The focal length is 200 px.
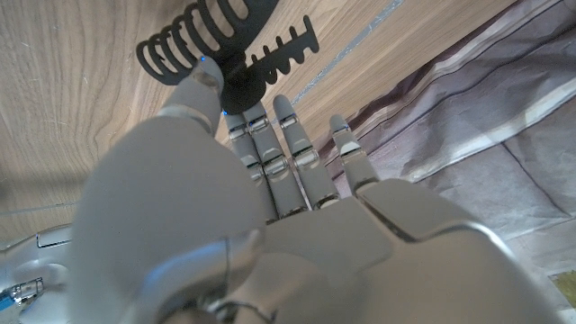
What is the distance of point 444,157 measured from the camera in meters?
0.42

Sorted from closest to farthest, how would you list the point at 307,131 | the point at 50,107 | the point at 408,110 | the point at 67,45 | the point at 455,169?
the point at 67,45
the point at 50,107
the point at 455,169
the point at 408,110
the point at 307,131

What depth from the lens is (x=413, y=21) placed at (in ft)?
1.02

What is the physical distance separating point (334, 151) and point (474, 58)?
0.35 metres

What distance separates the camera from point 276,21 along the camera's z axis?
227 millimetres

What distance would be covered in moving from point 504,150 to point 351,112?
1.036 ft

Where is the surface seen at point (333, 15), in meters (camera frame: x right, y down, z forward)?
(0.061, -0.171, 0.248)

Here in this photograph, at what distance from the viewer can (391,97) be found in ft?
1.68

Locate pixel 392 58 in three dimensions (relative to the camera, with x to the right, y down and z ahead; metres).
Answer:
(0.211, -0.191, 0.389)

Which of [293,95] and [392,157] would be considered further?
[392,157]

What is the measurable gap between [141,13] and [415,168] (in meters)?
0.54

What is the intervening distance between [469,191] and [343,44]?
1.173 ft

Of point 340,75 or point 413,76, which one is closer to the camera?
point 340,75

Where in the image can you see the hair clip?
[225,49]

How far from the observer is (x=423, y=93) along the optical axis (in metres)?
0.46

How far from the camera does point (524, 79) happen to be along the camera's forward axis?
369 millimetres

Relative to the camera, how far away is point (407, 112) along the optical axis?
47.7 cm

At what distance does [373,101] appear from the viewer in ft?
1.77
